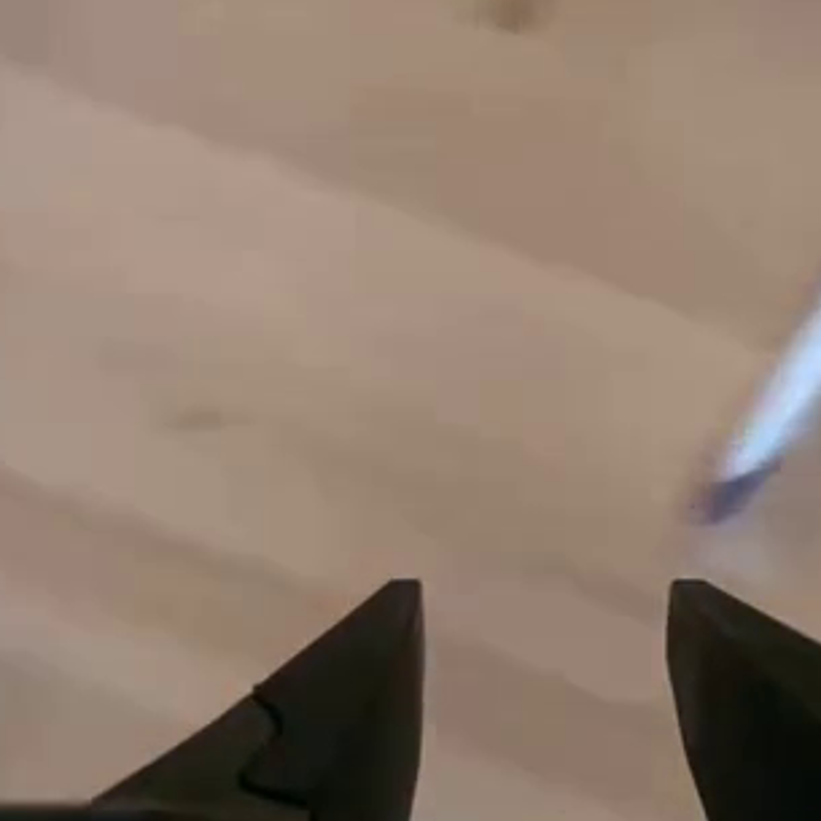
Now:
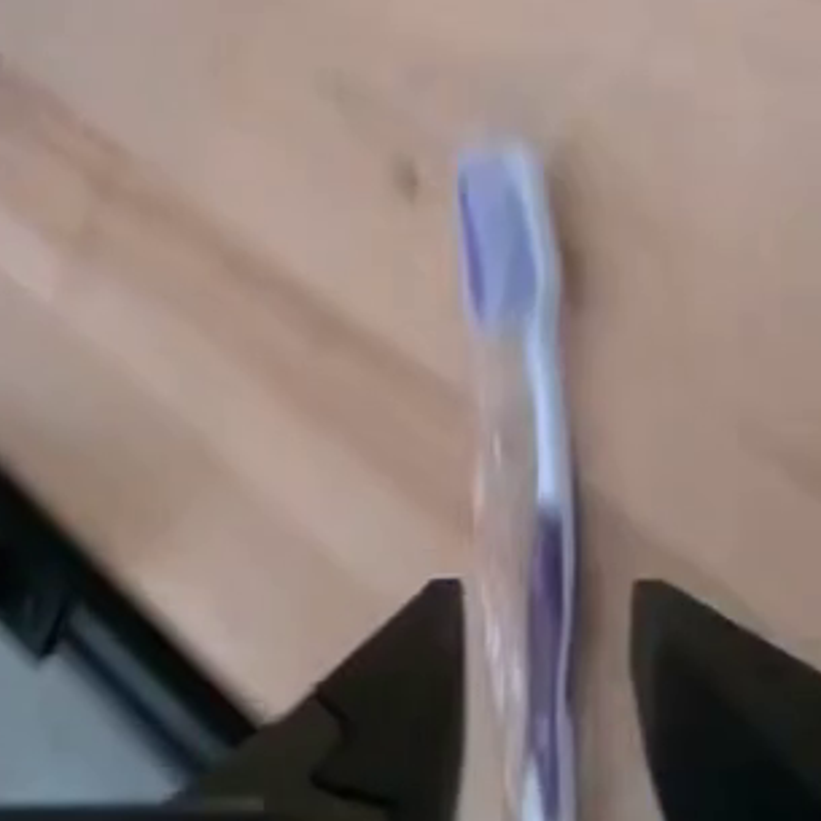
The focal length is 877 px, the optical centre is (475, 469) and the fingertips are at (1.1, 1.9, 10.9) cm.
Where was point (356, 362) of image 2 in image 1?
[186, 565]
